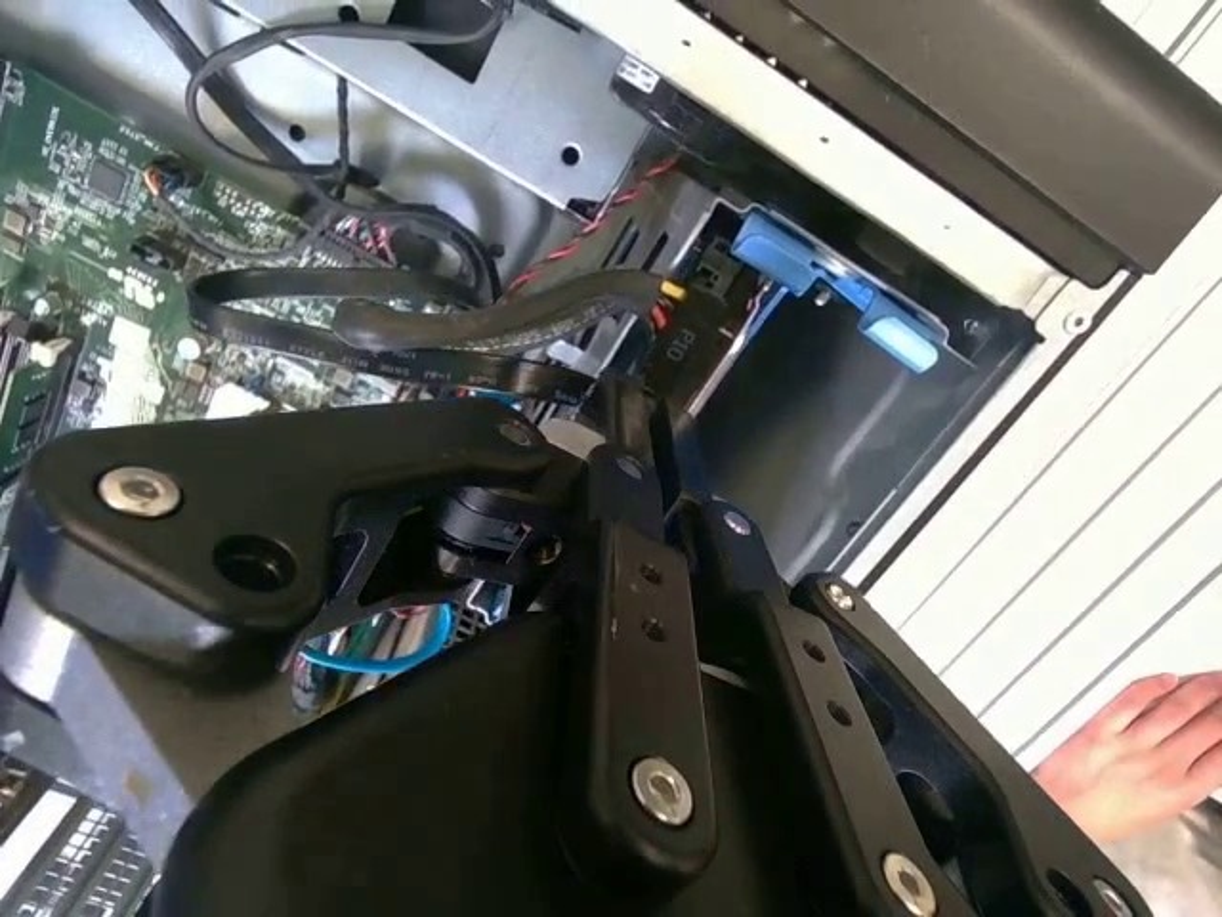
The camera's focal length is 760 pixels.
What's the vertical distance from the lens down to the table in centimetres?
29.9 cm.

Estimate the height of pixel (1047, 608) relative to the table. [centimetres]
0.0 cm.

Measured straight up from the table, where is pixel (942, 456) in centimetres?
15.9 cm.

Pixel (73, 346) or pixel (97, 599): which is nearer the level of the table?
Pixel (73, 346).

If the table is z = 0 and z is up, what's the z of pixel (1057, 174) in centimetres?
16.2 cm.

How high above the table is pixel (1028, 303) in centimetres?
16.1 cm.

